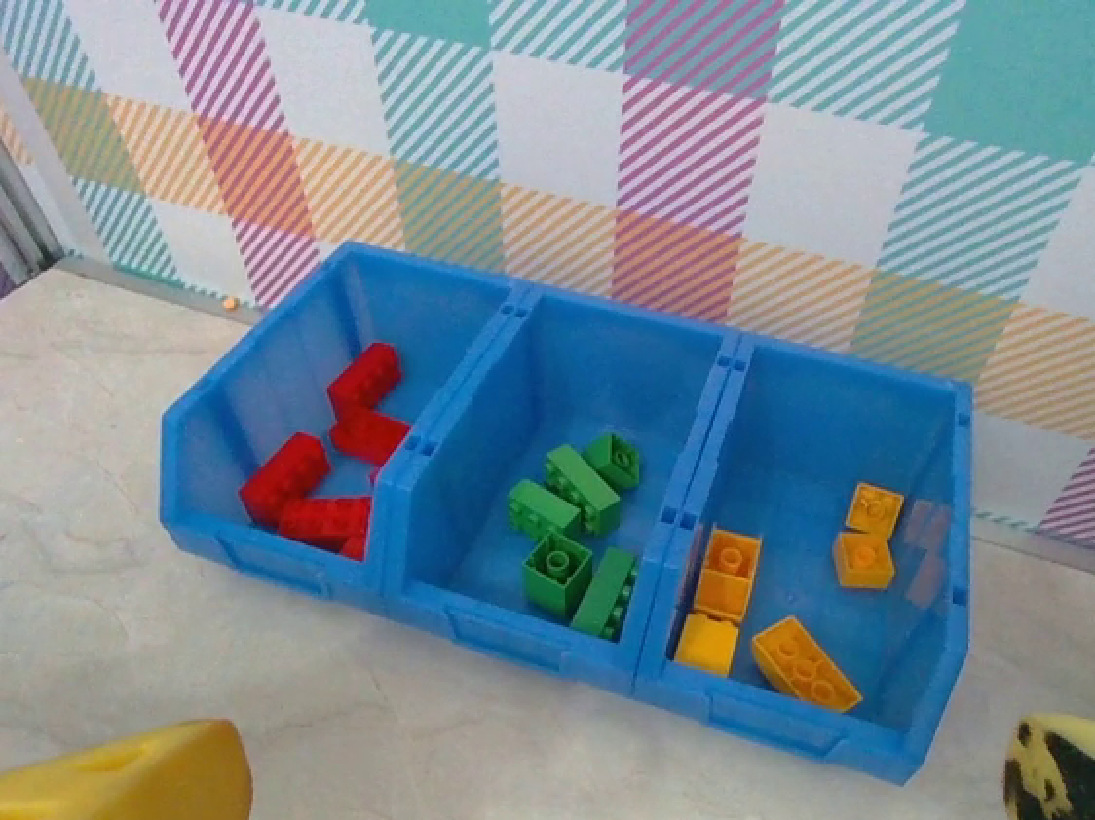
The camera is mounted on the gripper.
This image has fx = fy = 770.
Which of these is tinier in real life, the red lego seen at column 297, row 468 or the blue plastic three-compartment bin seen at column 760, row 433?
The red lego.
Which way, up or down in the image, would the green lego seen at column 560, row 563 have to slide to end up at the blue plastic three-compartment bin seen at column 760, row 433?
Up.
Compared with the red lego seen at column 297, row 468, is the green lego seen at column 560, row 563 further right or left in the photo?
Right.
Is the green lego seen at column 560, row 563 less than 2 in wide from edge to edge? (yes/no)
Yes.
In the photo, does the red lego seen at column 297, row 468 lie right or left of the blue plastic three-compartment bin seen at column 760, row 433?
Left.
